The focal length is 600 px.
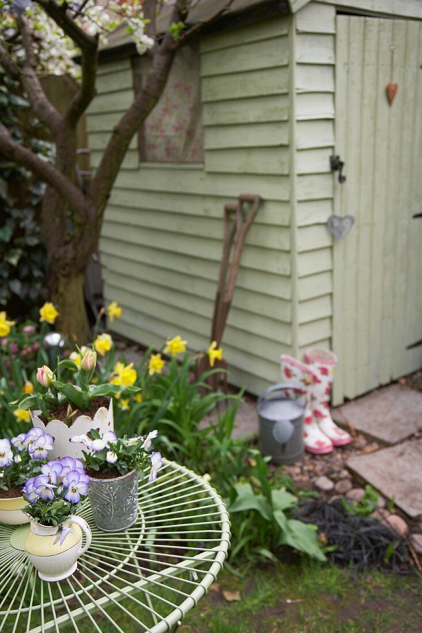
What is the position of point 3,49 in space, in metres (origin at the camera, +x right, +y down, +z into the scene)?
(-1.16, -1.49, 3.38)

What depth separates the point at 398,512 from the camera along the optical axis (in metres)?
2.71

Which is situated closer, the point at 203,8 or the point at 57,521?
the point at 57,521

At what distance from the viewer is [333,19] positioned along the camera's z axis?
3.15m

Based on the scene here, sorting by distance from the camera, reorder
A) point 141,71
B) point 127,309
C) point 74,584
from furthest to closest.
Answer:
point 127,309
point 141,71
point 74,584

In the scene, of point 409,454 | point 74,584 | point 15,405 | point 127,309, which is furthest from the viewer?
point 127,309

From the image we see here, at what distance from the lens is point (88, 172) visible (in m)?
5.90

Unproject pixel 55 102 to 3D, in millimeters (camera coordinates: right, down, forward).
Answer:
(-1456, -2009, 5648)

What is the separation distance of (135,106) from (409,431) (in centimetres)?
241

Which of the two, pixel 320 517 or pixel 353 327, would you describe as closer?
pixel 320 517

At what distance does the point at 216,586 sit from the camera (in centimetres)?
244

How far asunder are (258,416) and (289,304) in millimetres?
655

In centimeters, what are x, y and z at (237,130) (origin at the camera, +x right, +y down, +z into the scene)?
(16, -109, 353)

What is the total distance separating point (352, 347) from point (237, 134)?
145 centimetres

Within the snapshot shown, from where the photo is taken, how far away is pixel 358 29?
325cm

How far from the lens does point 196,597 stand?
1.33 metres

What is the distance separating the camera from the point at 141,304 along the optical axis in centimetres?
491

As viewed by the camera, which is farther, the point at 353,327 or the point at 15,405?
the point at 353,327

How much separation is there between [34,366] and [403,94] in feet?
8.80

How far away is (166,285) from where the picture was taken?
454 centimetres

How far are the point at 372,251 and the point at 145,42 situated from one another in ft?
5.79

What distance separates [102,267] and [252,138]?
242 cm

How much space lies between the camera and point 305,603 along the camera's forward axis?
7.49ft
